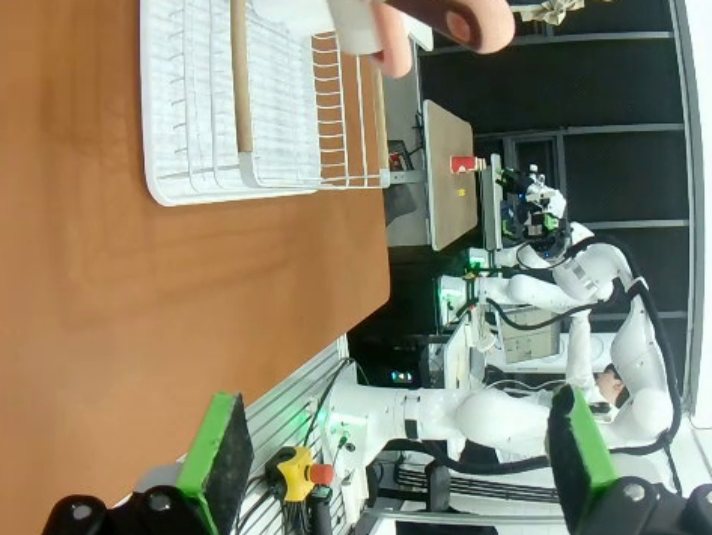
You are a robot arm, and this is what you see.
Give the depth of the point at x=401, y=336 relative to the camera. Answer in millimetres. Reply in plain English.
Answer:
The camera sees the point at x=401, y=336 at a depth of 2288 millimetres.
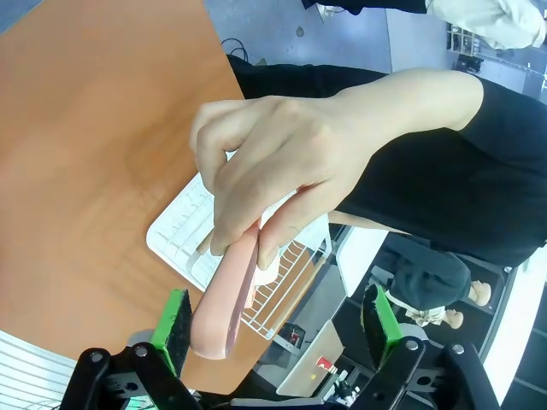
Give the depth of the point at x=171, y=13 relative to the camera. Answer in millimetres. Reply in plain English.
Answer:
The camera sees the point at x=171, y=13 at a depth of 379 millimetres.
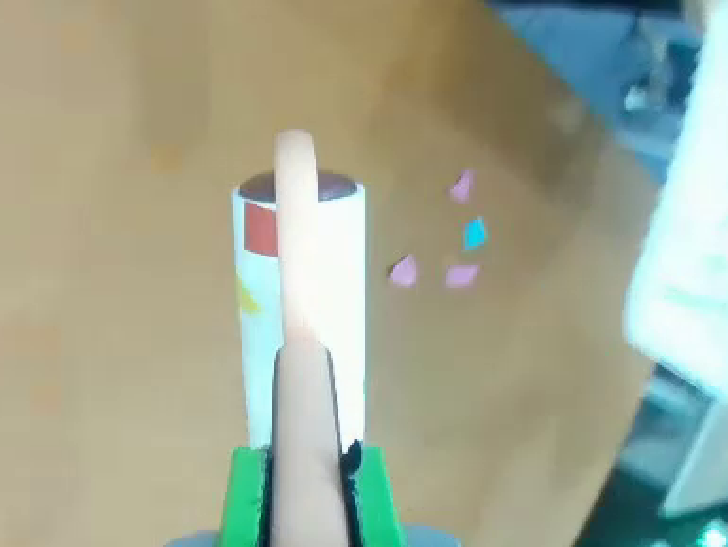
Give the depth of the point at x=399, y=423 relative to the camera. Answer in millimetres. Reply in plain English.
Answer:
The camera sees the point at x=399, y=423 at a depth of 632 millimetres.
